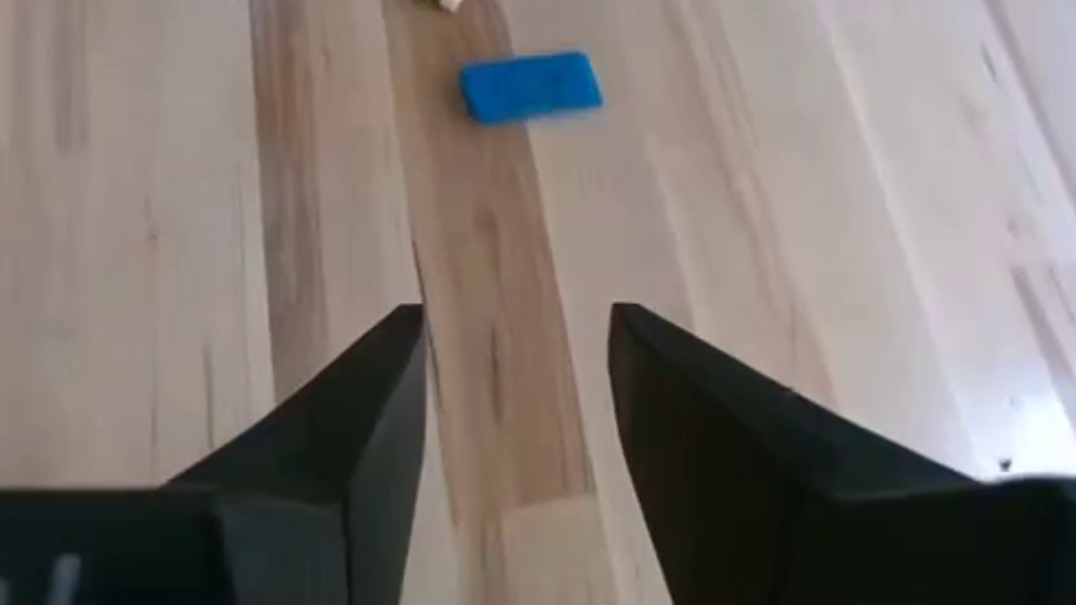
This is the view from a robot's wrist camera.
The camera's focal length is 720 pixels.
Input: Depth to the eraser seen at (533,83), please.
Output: 24.2 cm
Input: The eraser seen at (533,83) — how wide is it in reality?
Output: 2.2 cm
